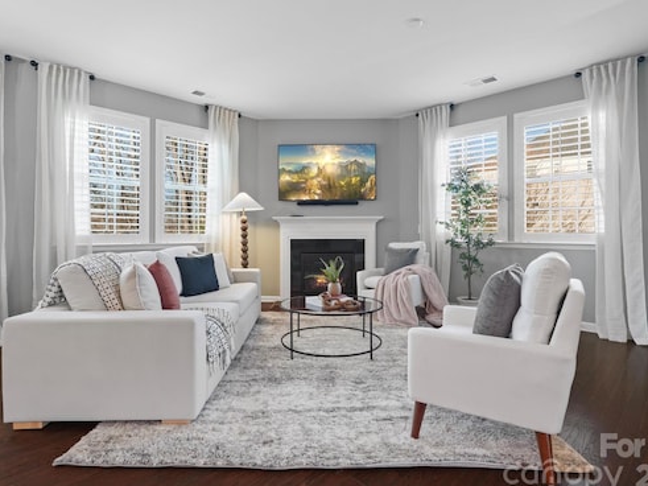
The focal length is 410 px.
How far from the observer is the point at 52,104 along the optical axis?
4.10 meters

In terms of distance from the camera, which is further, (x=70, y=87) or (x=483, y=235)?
(x=483, y=235)

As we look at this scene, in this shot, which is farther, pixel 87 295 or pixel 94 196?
pixel 94 196

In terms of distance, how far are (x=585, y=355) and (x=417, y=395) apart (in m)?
2.34

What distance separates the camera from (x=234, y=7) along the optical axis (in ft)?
9.88

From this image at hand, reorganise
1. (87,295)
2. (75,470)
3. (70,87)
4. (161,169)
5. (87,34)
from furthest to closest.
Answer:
(161,169) → (70,87) → (87,34) → (87,295) → (75,470)

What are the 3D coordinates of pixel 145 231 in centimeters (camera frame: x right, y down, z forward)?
(-221, -14, 503)

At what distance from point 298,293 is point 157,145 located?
2801mm

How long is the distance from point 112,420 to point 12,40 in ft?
11.4

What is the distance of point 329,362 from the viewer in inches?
129

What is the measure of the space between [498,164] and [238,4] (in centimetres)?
367

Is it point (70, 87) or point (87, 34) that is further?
point (70, 87)

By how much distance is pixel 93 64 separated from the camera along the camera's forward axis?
4.10 meters

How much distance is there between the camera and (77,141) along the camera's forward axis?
4322 mm

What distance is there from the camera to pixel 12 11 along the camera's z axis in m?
3.05

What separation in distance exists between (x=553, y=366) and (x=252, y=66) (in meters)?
3.76

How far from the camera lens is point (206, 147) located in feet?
18.5

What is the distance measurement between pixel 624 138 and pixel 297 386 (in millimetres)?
3886

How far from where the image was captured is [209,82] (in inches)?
183

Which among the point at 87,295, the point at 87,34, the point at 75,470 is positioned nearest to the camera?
the point at 75,470

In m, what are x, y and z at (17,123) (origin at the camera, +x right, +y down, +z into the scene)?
(-3.04, -1.19, 3.98)

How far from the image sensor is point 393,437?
2123mm

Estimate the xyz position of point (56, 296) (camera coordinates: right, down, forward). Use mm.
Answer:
(-1640, 325, 2490)
